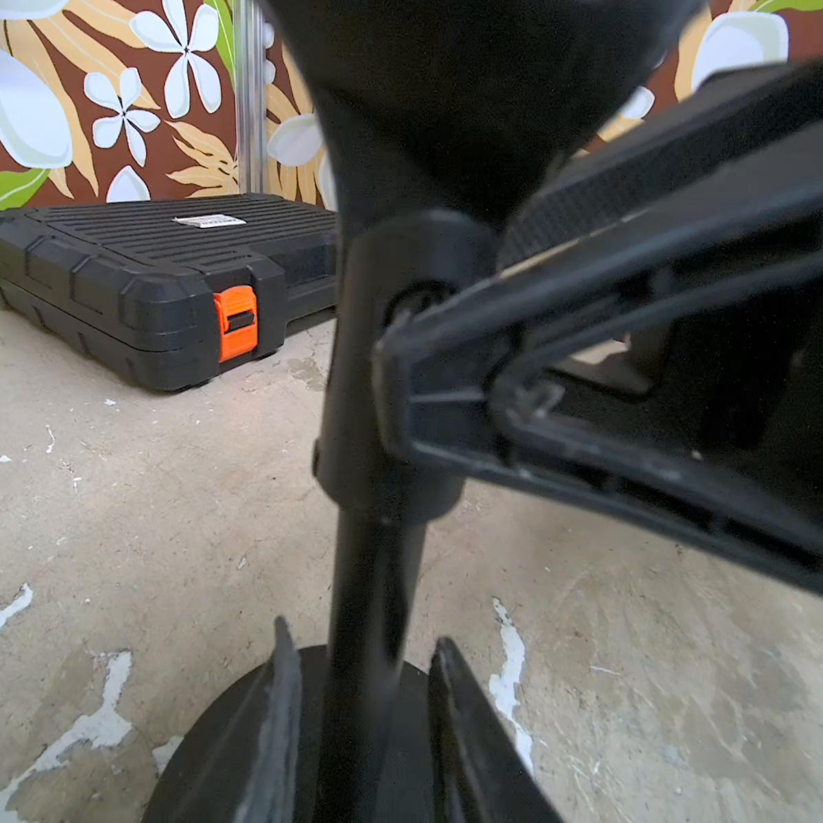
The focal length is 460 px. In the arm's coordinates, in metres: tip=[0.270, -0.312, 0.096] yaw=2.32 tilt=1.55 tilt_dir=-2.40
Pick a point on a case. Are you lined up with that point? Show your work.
Case: pixel (143, 285)
Going straight down, the gripper lands: below the image
Error right in the image ≈ -0.147 m
Error up in the image ≈ 0.239 m
Image right, in the arm's axes = (cos(yaw), sin(yaw)) = (cos(2.32), sin(2.32)) = (-0.681, 0.732)
Image up, in the arm's axes = (-sin(yaw), cos(yaw)) = (-0.732, -0.681)
Move = error right × image right + error up × image up = -0.147 × (-0.681, 0.732) + 0.239 × (-0.732, -0.681) = (-0.075, -0.270) m
Goal = tip + move = (0.270, -0.312) + (-0.075, -0.270) = (0.195, -0.582) m
Distance to move = √((-0.075)² + (-0.270)²) = 0.280 m
Lined up (within 0.02 m)? 0.280 ≥ 0.02, so no
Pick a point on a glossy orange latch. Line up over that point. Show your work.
Glossy orange latch: pixel (235, 324)
Going straight down, the gripper lands: below the image
Error right in the image ≈ -0.098 m
Error up in the image ≈ 0.272 m
Image right, in the arm's axes = (cos(yaw), sin(yaw)) = (cos(2.32), sin(2.32)) = (-0.681, 0.732)
Image up, in the arm's axes = (-sin(yaw), cos(yaw)) = (-0.732, -0.681)
Move = error right × image right + error up × image up = -0.098 × (-0.681, 0.732) + 0.272 × (-0.732, -0.681) = (-0.132, -0.257) m
Goal = tip + move = (0.270, -0.312) + (-0.132, -0.257) = (0.138, -0.569) m
Distance to move = √((-0.132)² + (-0.257)²) = 0.289 m
Already lined up (within 0.02 m)? 0.289 ≥ 0.02, so no
